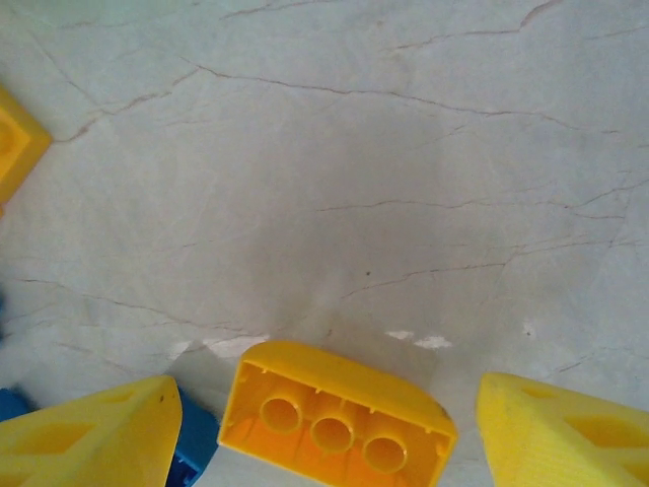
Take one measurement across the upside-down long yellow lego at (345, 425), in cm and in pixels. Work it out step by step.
Real size ≈ 6.4 cm
Edges: (233, 382), (445, 463)
Size in pixels = √((445 − 233)² + (463 − 382)²) = 227 px
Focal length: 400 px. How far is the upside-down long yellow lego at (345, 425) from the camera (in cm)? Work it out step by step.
Depth = focal length × real size ÷ size in pixels = 400 × 6.4 ÷ 227 = 11.3 cm
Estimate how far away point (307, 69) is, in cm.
11.4
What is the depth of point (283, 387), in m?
0.12
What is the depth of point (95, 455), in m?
0.06
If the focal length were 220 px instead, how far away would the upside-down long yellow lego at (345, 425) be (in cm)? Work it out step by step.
Depth = focal length × real size ÷ size in pixels = 220 × 6.4 ÷ 227 = 6.2 cm
